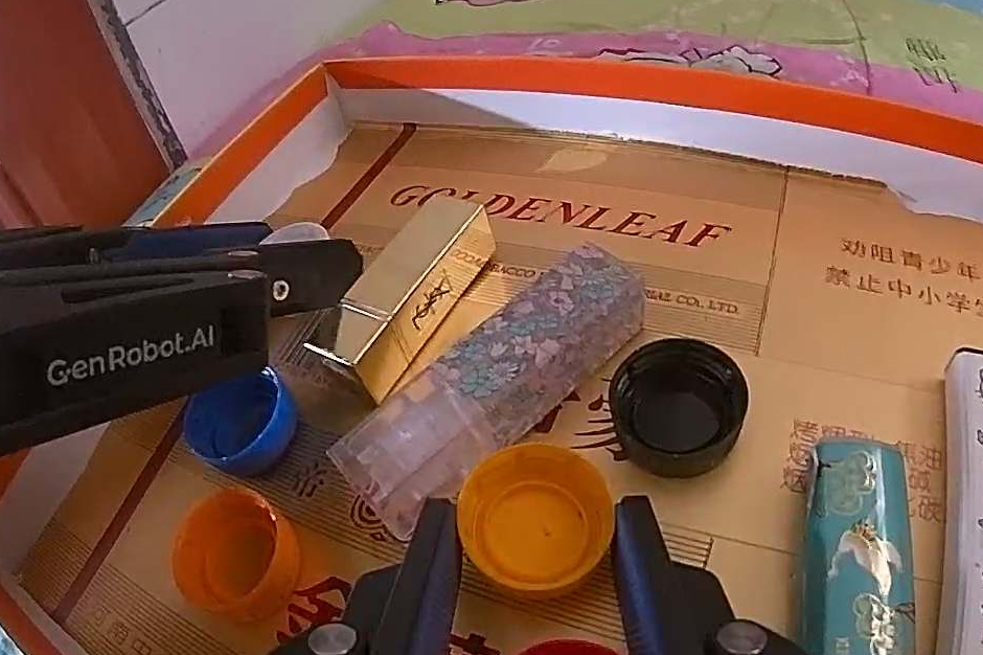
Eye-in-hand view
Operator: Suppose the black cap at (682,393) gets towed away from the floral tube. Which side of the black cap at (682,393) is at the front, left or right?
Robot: right
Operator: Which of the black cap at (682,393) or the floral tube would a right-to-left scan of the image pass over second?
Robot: the floral tube
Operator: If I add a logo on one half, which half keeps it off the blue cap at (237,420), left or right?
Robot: right
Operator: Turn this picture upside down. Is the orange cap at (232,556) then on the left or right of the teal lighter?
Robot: right
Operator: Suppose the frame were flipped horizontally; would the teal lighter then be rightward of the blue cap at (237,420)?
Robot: no
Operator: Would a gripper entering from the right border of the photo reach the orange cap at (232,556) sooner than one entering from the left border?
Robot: no
